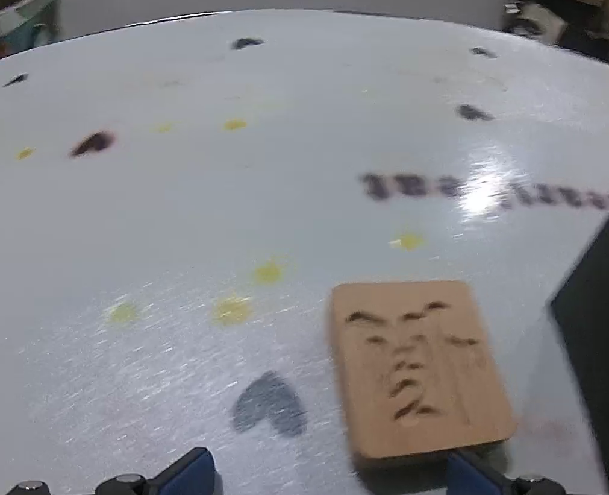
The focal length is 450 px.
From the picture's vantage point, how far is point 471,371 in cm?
15.3

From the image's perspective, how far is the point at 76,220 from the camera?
241 millimetres

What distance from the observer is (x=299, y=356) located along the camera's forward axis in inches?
7.34

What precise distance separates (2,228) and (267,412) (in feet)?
0.682

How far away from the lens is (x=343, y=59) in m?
0.398

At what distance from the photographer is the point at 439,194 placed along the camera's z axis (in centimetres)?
26.6

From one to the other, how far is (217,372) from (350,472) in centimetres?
6.8

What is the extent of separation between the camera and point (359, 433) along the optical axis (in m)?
0.140

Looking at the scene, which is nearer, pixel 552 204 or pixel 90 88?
pixel 552 204

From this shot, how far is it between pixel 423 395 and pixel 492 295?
0.294ft

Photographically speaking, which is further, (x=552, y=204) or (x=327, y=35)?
(x=327, y=35)

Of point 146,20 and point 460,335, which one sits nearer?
point 460,335

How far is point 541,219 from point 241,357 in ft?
0.673

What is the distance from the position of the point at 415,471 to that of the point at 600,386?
95mm

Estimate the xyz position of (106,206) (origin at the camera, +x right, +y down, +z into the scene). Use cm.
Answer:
(-11.6, -2.9, 24.9)

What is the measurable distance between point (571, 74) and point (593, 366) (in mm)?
456

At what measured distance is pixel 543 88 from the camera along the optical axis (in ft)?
1.354

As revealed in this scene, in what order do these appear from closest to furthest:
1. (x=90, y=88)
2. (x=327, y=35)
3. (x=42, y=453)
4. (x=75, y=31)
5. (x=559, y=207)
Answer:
1. (x=42, y=453)
2. (x=559, y=207)
3. (x=90, y=88)
4. (x=327, y=35)
5. (x=75, y=31)

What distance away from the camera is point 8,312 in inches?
7.76

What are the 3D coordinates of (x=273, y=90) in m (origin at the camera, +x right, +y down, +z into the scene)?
(-0.026, -0.128, 0.348)

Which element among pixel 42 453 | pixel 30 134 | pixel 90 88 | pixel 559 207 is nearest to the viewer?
pixel 42 453

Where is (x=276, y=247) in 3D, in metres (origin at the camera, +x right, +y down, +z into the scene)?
(-0.014, 0.000, 0.229)

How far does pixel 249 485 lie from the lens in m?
0.148
